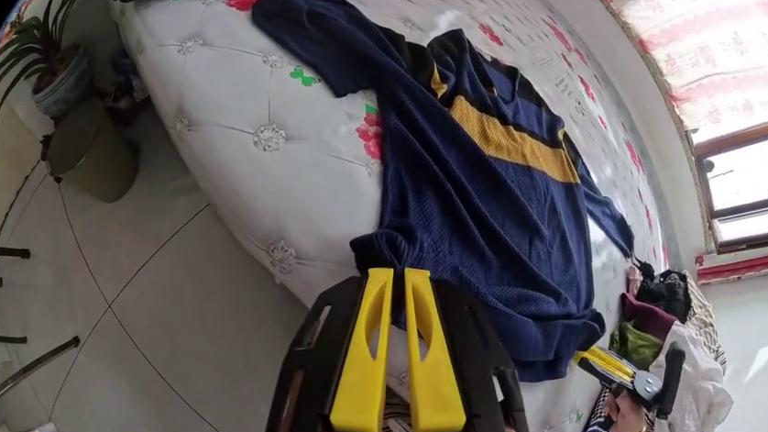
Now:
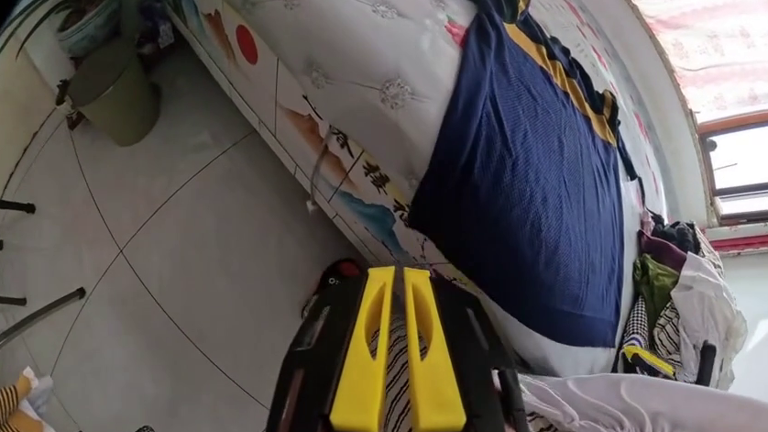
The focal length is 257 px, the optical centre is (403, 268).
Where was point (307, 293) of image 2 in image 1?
[282, 350]
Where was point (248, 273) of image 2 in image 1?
[228, 332]
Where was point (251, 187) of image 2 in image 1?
[228, 246]
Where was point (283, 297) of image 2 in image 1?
[261, 355]
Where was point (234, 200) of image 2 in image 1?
[212, 260]
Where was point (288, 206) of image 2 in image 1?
[264, 266]
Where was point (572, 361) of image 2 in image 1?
out of view
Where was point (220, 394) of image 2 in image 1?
out of view
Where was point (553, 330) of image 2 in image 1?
out of view
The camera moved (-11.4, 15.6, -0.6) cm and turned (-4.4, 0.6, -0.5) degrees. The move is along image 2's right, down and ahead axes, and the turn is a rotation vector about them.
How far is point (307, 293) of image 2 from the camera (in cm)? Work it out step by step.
Match in image 1: (282, 350)
Lens distortion: too large to triangulate
Estimated depth ≈ 95.5 cm
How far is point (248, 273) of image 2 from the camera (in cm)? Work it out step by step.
Match in image 1: (228, 332)
Lens distortion: too large to triangulate
Estimated depth ≈ 86.1 cm
